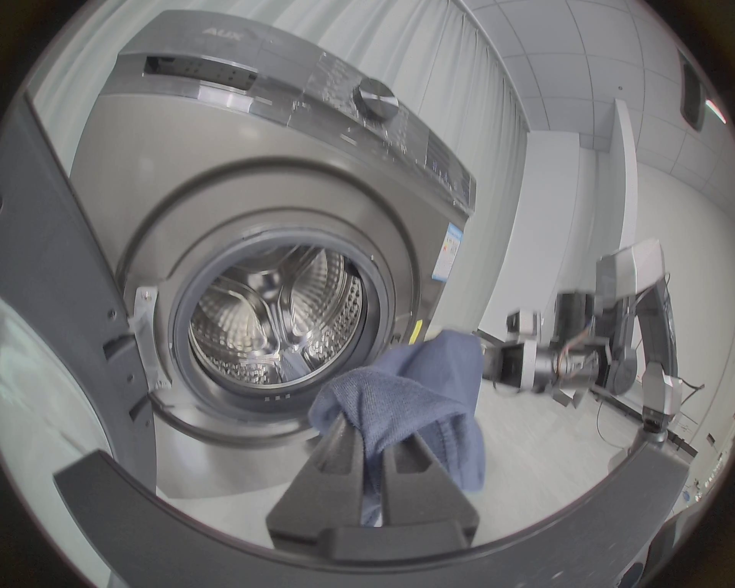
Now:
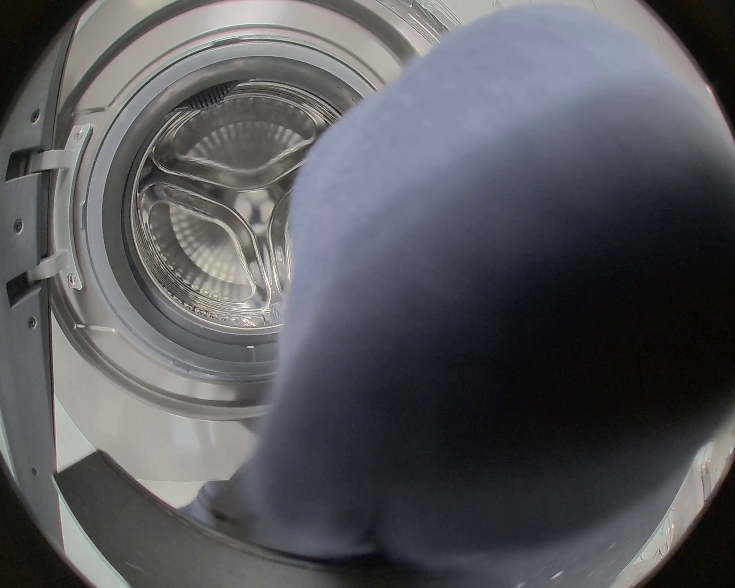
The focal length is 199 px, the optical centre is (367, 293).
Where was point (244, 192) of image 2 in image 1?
[255, 273]
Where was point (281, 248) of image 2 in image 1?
[288, 309]
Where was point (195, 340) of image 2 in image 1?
[245, 401]
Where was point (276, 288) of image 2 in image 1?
[284, 338]
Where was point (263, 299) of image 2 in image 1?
[273, 347]
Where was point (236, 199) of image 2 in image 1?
[248, 277]
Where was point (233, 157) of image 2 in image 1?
hidden
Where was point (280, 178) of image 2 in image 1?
[284, 256]
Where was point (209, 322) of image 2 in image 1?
[250, 385]
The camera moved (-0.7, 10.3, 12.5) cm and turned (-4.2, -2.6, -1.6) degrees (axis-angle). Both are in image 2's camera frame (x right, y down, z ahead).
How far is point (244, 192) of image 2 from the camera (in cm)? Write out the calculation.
In image 1: (255, 273)
Lens distortion: too large to triangulate
Depth ~ 33.2 cm
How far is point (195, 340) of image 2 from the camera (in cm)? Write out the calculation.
In image 1: (245, 401)
Lens distortion: too large to triangulate
Depth ~ 17.2 cm
